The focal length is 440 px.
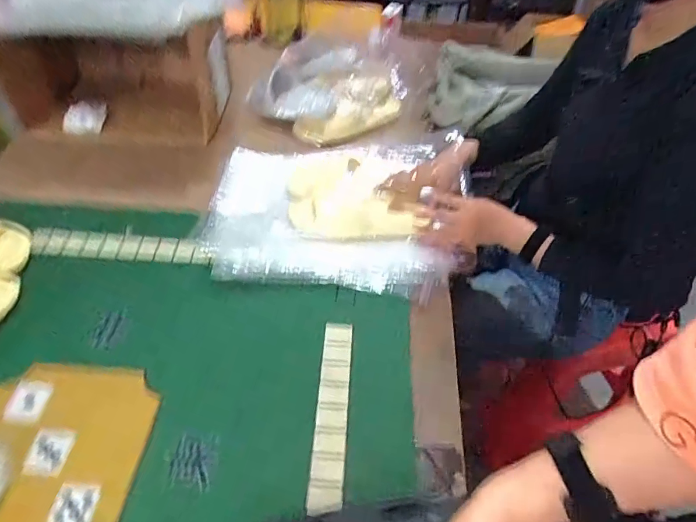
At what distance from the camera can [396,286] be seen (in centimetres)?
70.0

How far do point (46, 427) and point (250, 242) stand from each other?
1.153 feet

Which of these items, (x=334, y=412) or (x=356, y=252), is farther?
(x=356, y=252)

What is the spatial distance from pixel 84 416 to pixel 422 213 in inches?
22.76

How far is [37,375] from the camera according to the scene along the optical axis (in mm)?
588

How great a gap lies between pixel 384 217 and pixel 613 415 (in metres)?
0.524

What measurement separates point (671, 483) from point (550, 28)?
2417mm

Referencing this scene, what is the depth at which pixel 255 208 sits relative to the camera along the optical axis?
31.99 inches

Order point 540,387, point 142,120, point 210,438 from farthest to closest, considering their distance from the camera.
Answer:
point 142,120 > point 540,387 > point 210,438

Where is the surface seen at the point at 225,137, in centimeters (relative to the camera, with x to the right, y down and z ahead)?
(-28.7, -29.0, 103.2)

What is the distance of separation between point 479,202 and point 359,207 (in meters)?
0.210

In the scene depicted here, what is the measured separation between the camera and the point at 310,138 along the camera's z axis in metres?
1.003

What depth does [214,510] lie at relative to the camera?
50.5 cm

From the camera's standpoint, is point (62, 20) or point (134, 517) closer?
point (134, 517)

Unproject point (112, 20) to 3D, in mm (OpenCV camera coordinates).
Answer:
(-418, -427, 780)

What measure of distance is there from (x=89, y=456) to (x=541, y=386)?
2.716 ft

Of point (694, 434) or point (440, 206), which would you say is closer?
point (694, 434)

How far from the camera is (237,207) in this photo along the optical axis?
0.805 meters

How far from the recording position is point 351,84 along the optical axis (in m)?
0.971

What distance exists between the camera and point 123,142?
3.005 ft

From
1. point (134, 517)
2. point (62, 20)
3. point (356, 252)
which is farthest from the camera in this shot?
point (62, 20)

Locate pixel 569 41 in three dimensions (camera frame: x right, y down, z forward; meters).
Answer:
(1.179, -1.169, 2.333)

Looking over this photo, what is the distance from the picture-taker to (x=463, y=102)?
100.3cm
